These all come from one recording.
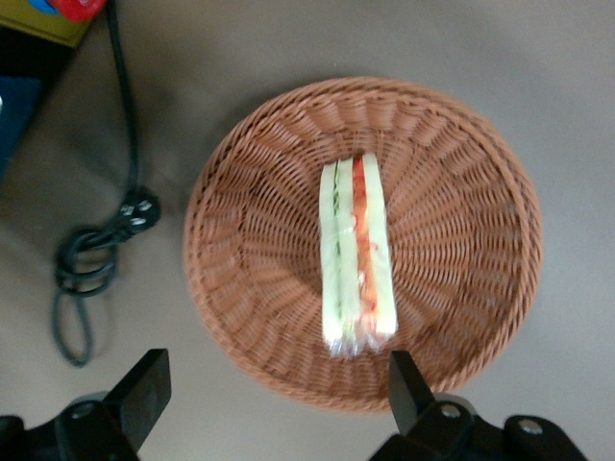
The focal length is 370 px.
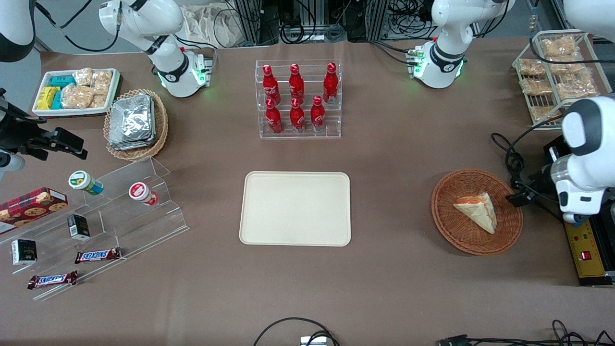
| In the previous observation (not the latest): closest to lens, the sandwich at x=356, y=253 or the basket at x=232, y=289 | the sandwich |
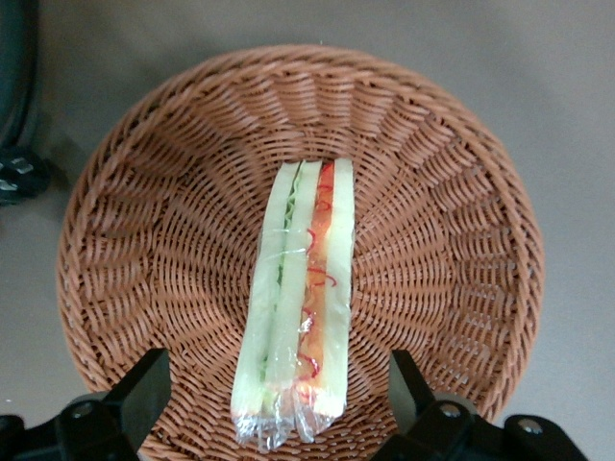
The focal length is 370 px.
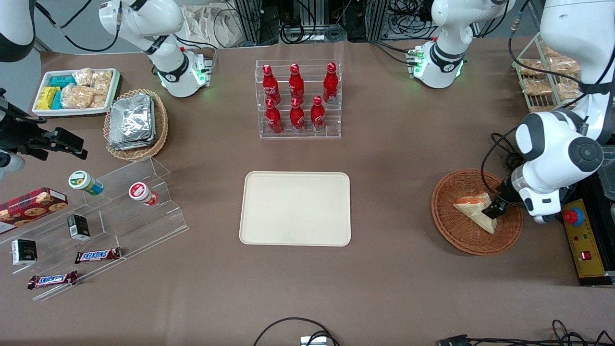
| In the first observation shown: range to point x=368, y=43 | 31.4cm |
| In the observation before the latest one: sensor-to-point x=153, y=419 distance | 13.3cm |
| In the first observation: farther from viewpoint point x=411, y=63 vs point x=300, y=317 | point x=300, y=317 |
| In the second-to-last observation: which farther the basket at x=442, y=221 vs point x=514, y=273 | the basket at x=442, y=221 |
